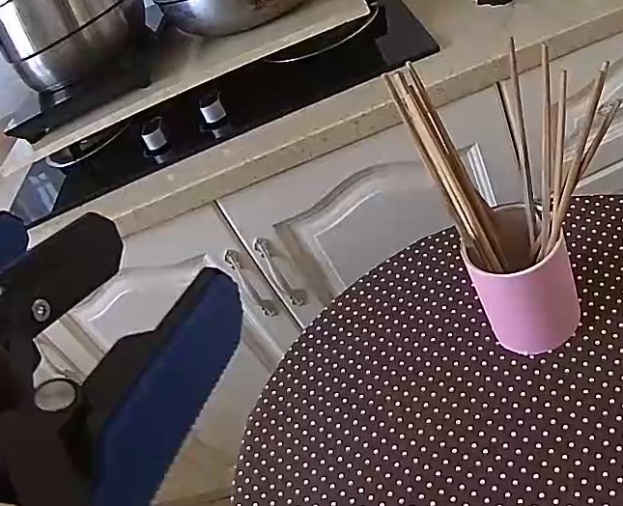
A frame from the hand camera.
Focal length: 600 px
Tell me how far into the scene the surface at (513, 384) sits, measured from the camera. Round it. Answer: 18 in.
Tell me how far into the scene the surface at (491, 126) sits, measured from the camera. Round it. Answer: 29 in.
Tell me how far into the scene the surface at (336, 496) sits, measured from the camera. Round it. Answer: 18 in.
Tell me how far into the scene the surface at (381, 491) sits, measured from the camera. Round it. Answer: 18 in.
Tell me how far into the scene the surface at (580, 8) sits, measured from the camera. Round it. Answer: 27 in.
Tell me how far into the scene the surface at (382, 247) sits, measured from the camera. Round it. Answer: 34 in.
